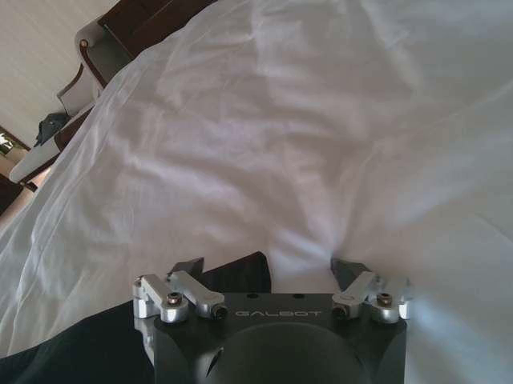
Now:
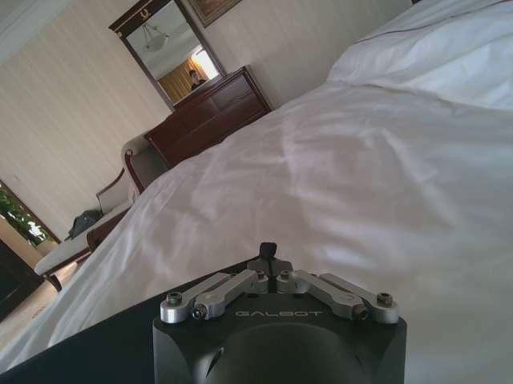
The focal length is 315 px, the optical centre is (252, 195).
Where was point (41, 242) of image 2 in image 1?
[9, 150]
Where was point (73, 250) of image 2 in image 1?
[45, 157]
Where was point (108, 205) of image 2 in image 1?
[73, 106]
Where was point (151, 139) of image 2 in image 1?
[106, 26]
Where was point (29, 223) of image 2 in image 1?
out of view
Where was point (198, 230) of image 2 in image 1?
[163, 118]
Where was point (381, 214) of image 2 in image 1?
[345, 84]
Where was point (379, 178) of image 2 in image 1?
[348, 47]
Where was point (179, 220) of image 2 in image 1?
[144, 111]
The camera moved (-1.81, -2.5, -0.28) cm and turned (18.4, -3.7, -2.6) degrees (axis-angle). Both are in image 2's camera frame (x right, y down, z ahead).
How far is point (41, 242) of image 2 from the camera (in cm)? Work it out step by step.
Same point in image 1: (9, 150)
Lens distortion: small
With the camera's turn undone = (9, 150) rotated by (-18.4, 3.7, 2.6) degrees = (40, 242)
Parallax in x = 40 - 41 = -1 px, too small to triangulate
Depth by eye ≈ 488.8 cm
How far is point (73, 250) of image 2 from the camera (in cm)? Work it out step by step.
Same point in image 1: (45, 157)
Lens distortion: small
With the camera's turn undone = (45, 157) rotated by (-18.4, 3.7, 2.6) degrees = (71, 250)
Parallax in x = 71 - 73 = -2 px, too small to triangulate
Depth by eye ≈ 325.0 cm
